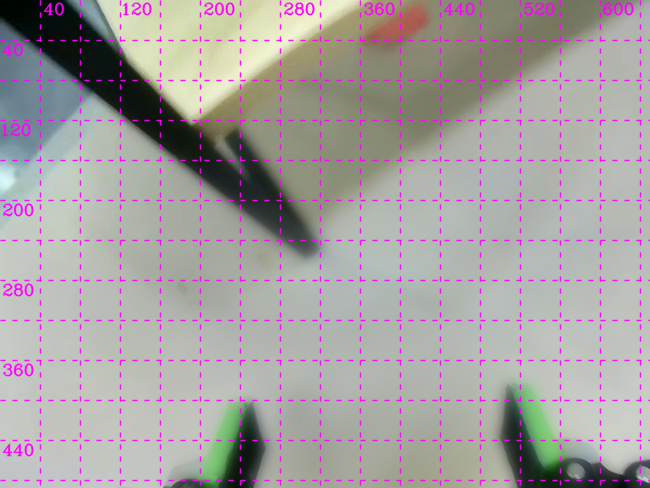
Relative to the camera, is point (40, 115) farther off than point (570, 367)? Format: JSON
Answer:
{"estimate": true}
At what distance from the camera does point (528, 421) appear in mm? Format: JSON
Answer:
{"estimate_mm": 109}
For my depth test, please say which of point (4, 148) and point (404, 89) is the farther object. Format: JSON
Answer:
{"estimate": "point (4, 148)"}
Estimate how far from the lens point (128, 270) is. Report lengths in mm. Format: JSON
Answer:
{"estimate_mm": 298}
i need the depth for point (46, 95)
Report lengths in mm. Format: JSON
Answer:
{"estimate_mm": 1617}
